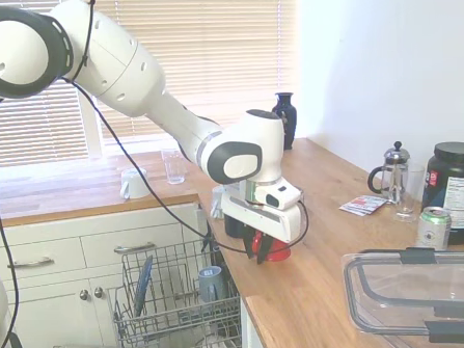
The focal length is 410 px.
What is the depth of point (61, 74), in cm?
52.0
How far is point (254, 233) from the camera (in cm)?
92.4
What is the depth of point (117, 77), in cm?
58.7
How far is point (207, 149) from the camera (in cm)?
75.3
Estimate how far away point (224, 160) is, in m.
0.736
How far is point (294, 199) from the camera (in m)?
0.811
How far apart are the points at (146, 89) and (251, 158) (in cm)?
23.4
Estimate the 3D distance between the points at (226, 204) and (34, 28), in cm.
55.2
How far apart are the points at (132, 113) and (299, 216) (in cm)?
38.9
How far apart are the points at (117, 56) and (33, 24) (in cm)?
12.7
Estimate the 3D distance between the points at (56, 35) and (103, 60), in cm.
8.4
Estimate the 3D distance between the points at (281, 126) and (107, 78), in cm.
34.5
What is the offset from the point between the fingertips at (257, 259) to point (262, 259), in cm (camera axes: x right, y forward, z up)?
0.8, -2.2, 0.3
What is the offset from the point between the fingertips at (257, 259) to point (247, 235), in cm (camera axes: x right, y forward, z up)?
-2.5, -2.0, 5.7
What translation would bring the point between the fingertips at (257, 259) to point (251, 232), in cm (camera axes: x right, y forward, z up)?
-1.7, -3.4, 6.5
